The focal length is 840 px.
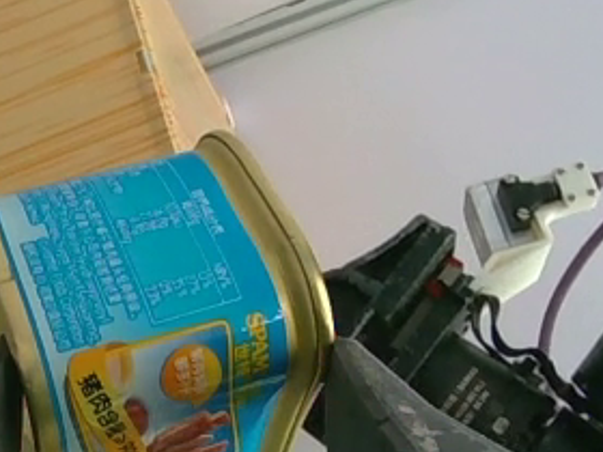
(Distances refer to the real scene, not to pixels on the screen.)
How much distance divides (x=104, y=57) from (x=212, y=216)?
1.199 feet

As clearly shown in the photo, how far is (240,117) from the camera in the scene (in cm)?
93.7

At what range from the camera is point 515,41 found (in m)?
0.944

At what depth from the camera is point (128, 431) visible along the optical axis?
0.455 ft

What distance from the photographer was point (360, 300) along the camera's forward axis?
36.6cm

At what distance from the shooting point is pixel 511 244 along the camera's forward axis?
412 millimetres

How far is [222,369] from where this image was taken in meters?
0.140

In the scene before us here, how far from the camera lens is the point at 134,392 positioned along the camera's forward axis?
13.6 cm

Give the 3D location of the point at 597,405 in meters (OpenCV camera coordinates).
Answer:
(0.121, 0.075, 0.364)

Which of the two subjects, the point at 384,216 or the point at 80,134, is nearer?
the point at 80,134

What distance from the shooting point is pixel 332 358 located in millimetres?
136

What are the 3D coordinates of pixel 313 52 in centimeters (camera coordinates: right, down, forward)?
(1.1, -19.3, 95.2)

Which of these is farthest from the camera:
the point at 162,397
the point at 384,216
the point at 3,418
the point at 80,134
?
the point at 384,216

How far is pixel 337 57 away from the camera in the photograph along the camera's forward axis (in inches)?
37.39

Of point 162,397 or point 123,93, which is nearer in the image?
point 162,397

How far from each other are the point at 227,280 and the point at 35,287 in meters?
0.032

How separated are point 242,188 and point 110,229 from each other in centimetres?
2.6

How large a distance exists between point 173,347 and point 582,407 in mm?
280

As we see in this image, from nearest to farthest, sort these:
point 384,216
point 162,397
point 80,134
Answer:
point 162,397 < point 80,134 < point 384,216

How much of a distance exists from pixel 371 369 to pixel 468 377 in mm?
259

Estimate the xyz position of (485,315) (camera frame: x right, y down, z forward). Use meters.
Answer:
(0.088, 0.044, 0.424)

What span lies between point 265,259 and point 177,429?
0.033 m
